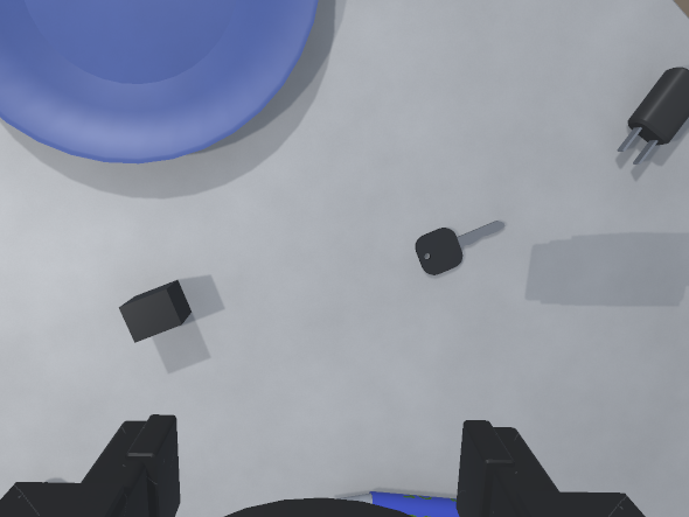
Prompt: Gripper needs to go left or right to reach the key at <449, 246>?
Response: right

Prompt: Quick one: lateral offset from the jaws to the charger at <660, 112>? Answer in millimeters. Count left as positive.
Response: -196

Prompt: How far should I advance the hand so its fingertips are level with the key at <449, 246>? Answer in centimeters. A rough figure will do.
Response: 21

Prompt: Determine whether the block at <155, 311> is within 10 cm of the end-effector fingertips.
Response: No

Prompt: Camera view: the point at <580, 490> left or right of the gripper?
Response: right

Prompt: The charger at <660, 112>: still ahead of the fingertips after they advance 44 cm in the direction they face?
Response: No

